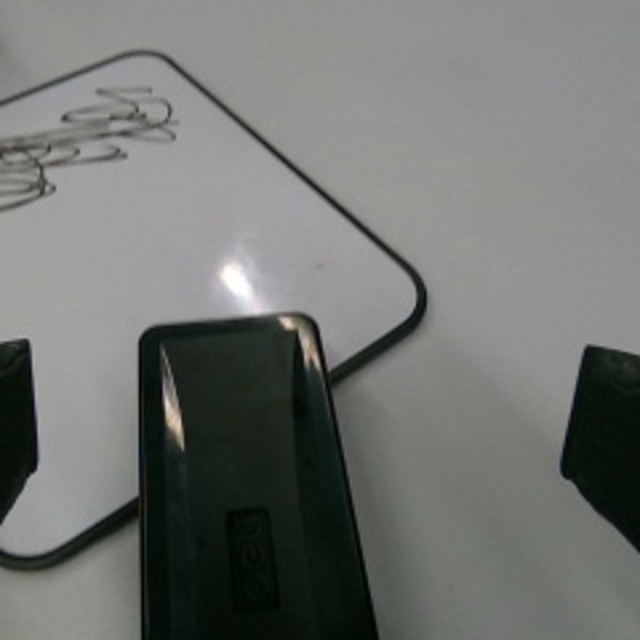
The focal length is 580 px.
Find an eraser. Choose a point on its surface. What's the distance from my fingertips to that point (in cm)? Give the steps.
Where the fingertips would meet: at (284, 353), depth ≈ 11.2 cm
Eraser: at (249, 486), depth ≈ 13.4 cm
Ahead = object depth - fingertip depth = 13.4 - 11.2 = 2.2 cm
Right of the fingertips ≈ -0.6 cm
Down from the fingertips ≈ 3.2 cm
Distance = sqrt(ahead^2 + right^2 + down^2) = sqrt(2.2^2 + (-0.6)^2 + 3.2^2) = 3.9 cm
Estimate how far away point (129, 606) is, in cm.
14.8
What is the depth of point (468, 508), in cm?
15.8
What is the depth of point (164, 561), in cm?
12.6
